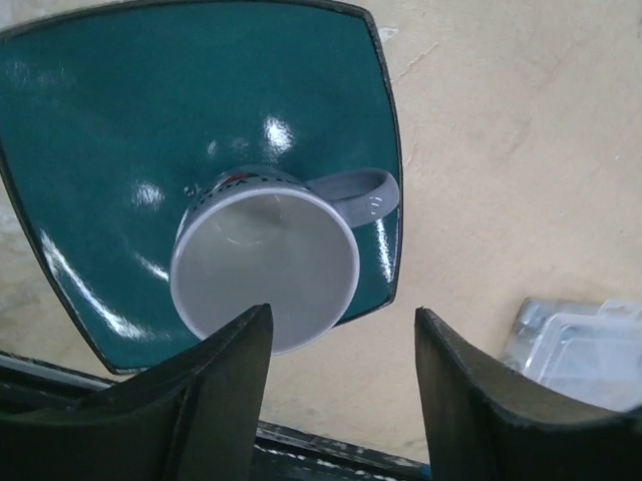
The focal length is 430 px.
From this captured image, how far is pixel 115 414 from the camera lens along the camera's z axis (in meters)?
0.064

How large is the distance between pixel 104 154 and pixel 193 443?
0.165 m

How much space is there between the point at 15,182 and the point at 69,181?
0.021 metres

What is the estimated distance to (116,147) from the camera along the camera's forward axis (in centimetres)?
20.8

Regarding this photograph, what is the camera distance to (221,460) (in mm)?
97

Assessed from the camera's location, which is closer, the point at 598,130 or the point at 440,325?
the point at 440,325

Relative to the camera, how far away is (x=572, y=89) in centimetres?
26.8

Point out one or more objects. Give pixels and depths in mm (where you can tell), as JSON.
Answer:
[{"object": "dark teal square plate", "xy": [84, 150], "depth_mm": 205}, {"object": "small grey mug", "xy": [265, 272]}]

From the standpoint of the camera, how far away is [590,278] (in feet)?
1.103

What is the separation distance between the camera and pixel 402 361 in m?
0.323

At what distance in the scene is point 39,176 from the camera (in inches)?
8.07

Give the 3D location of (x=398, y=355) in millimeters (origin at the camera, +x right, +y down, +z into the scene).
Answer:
(59, 86, 319)

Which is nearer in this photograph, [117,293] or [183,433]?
[183,433]

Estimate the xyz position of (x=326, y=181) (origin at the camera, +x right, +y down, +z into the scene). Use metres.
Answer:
(0.003, -0.027, 0.204)

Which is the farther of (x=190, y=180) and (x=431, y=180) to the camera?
(x=431, y=180)

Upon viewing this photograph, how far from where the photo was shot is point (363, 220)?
18.2 cm

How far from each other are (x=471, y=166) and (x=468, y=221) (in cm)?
3.8

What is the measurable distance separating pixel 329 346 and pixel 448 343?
0.206m
